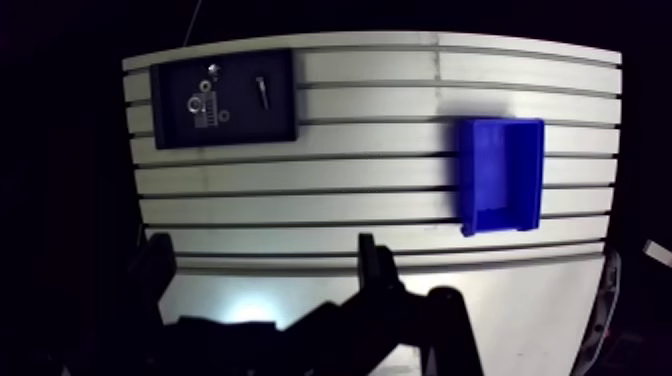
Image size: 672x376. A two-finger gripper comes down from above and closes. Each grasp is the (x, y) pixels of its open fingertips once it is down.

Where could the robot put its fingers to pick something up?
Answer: [[179, 104], [231, 95]]

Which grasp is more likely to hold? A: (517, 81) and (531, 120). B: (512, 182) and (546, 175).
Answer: B

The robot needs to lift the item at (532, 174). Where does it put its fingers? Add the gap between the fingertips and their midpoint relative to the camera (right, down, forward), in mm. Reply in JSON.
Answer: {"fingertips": [[452, 170], [482, 166]], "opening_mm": 43, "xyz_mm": [180, -40, 488]}

